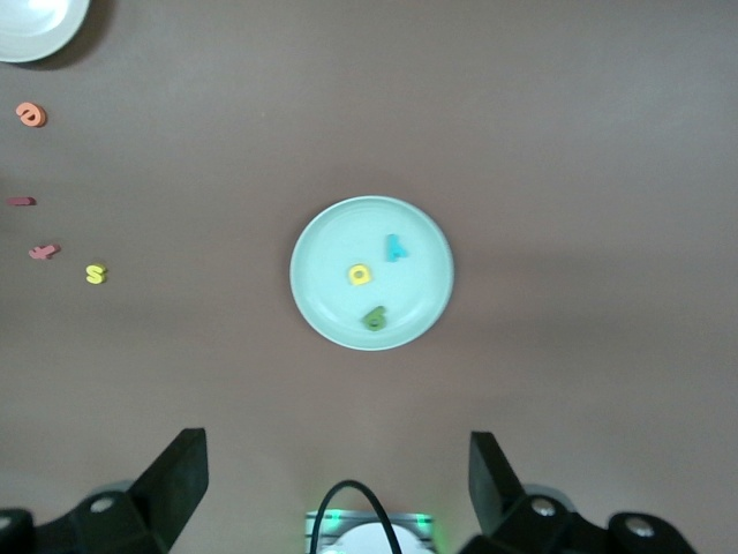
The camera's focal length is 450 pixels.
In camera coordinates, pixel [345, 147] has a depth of 53.0 centimetres.
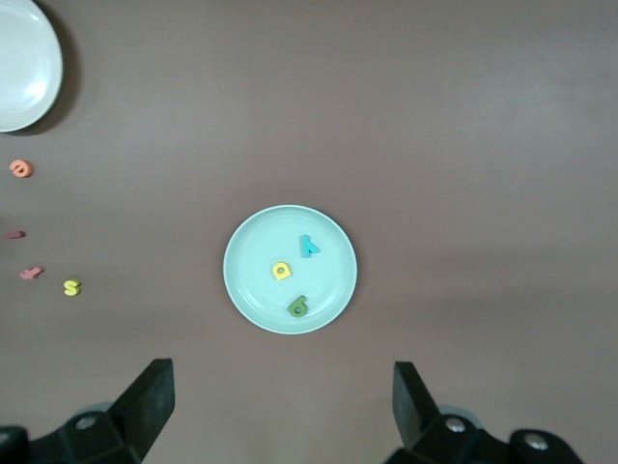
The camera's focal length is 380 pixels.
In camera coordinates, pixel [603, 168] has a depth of 54.2 centimetres.
